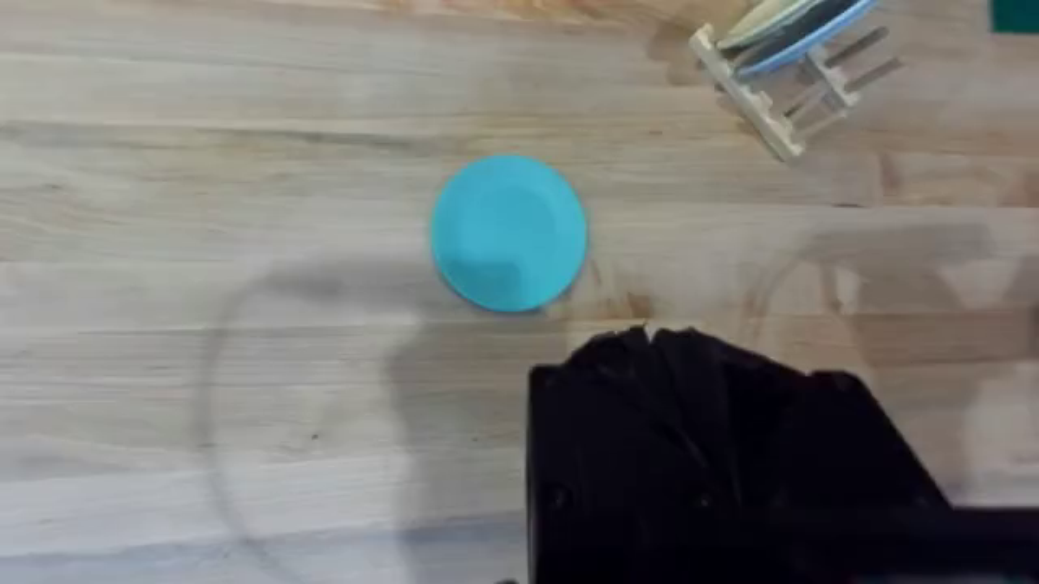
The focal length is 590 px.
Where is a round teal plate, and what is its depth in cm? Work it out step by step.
Pixel: (507, 232)
Edge pixels: (431, 234), (588, 234)
Size in the image = 588 - 431 = 157 px
Actual size: about 11.7 cm
Depth = focal length * actual size / size in the image = 590 * 11.7 / 157 = 44.0 cm
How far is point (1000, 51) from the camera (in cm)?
52.5
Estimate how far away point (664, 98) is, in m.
0.467
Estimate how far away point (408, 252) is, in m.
0.426
